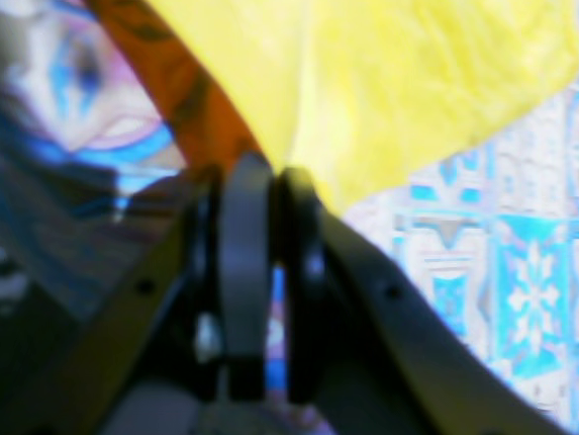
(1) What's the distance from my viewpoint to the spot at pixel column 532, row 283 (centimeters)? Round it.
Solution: 32 centimeters
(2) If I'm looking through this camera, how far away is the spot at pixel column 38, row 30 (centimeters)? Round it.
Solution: 14 centimeters
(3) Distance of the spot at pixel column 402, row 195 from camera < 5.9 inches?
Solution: no
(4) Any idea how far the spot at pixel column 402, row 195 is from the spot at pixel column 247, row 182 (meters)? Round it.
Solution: 0.15 meters
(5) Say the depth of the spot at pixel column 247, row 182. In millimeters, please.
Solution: 107 millimeters
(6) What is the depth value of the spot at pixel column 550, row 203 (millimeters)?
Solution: 348 millimeters
